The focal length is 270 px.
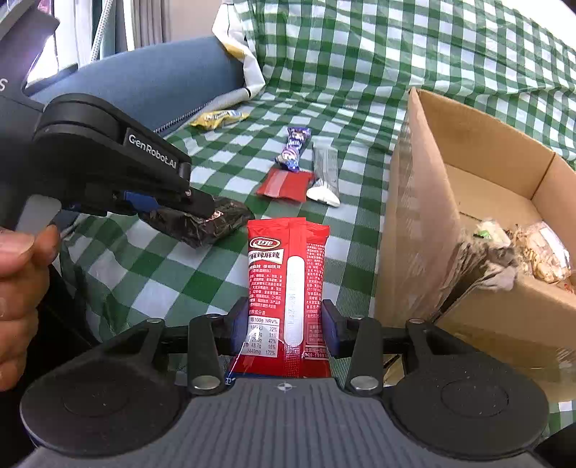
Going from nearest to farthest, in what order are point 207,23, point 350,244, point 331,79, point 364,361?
1. point 364,361
2. point 350,244
3. point 331,79
4. point 207,23

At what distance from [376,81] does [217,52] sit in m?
0.348

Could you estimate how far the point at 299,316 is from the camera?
137 mm

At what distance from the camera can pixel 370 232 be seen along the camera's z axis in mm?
279

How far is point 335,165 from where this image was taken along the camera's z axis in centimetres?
36.6

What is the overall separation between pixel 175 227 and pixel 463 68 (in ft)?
2.161

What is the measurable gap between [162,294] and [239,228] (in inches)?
3.95

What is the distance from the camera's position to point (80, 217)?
0.256 meters

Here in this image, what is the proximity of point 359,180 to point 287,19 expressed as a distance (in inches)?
17.86

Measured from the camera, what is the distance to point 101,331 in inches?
6.89

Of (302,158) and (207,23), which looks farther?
(207,23)

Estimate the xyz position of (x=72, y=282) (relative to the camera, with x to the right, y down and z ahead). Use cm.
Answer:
(-20.0, 3.9, 19.3)

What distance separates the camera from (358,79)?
51.4 centimetres

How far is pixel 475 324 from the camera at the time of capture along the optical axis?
92 millimetres

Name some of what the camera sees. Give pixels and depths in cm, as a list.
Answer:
- open cardboard box (425, 216): 13.0 cm
- long red snack packet (288, 259): 15.8 cm

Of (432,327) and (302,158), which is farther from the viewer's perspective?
(302,158)

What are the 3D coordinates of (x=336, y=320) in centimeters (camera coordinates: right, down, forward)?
(2.0, 3.1, 10.2)

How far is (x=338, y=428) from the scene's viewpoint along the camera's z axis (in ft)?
0.140
